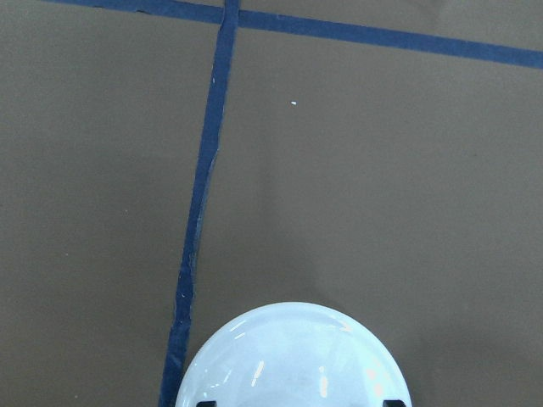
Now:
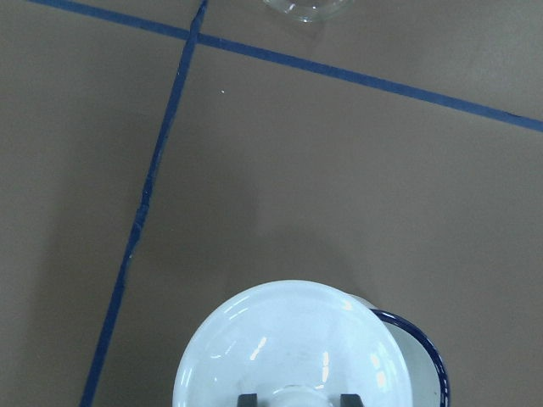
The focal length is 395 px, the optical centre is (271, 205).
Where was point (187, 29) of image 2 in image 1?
[221, 5]
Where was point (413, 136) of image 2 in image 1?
out of view
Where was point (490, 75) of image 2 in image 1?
out of view
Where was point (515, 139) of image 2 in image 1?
out of view
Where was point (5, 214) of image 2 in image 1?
out of view
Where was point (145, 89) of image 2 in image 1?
[160, 113]
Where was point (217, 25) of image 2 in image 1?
out of view
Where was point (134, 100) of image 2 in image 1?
[143, 134]
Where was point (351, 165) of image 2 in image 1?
[530, 203]
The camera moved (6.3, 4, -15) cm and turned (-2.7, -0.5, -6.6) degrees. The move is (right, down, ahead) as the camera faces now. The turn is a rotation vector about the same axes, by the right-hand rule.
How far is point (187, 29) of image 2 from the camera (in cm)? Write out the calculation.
Match in image 1: (221, 5)
Lens distortion: small
Corrected for the turn = (221, 5) rotated by (2.7, 0.5, 6.6) degrees = (248, -23)
Disparity in x = 248 - 187 = 61 px
Pixels from centre = 248 - 271 = -23 px
Depth = (focal length * move right - pixels from centre * move ahead) / disparity = (395 * 6.3 - (-23) * (-15)) / 61 = (2488.5 - 345) / 61 = 2143.5 / 61 = 35.1 cm
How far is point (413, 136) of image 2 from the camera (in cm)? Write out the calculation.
Match in image 1: out of view, so can't triangulate
Depth by eye ~ 35.1 cm
